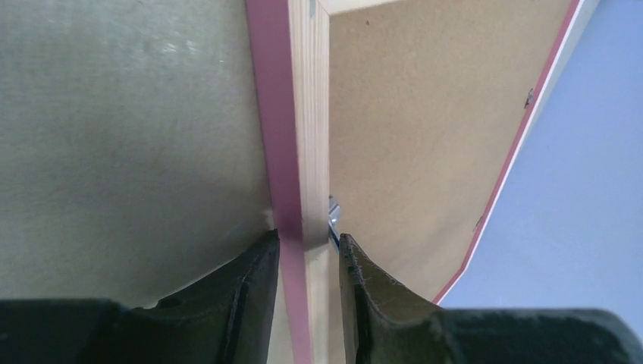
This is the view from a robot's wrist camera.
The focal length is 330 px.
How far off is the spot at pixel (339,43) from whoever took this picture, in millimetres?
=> 123 mm
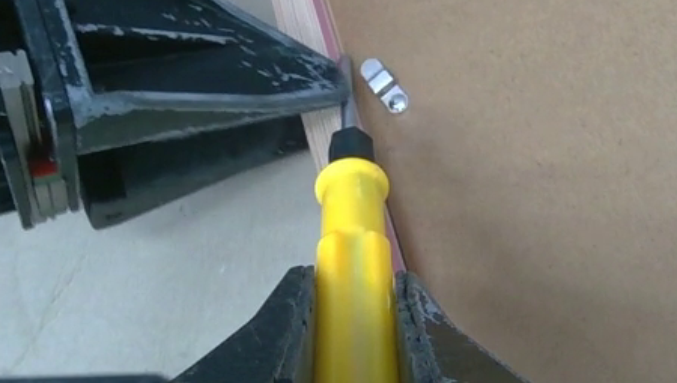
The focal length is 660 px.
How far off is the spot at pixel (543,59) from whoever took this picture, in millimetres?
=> 201 mm
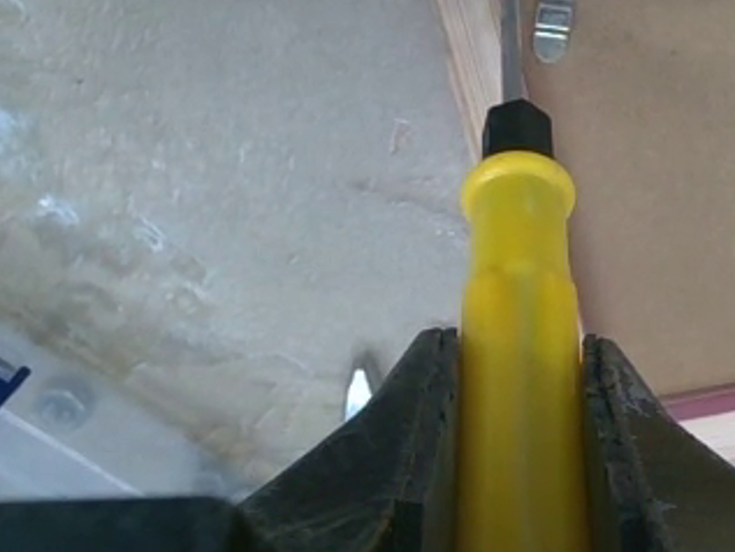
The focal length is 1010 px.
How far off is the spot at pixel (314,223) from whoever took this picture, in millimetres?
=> 266 mm
